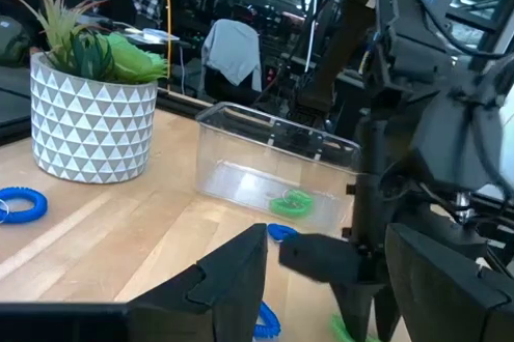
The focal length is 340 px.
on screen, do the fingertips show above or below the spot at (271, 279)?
above
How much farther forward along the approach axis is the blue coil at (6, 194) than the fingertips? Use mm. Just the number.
210
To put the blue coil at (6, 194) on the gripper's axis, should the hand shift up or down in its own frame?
down
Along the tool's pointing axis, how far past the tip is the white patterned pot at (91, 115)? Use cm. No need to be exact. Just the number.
27
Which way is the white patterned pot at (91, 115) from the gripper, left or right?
left
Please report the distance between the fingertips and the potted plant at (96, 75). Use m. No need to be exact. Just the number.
0.37
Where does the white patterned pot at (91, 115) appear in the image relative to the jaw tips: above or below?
above
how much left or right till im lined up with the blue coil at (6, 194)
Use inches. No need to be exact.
left: 12
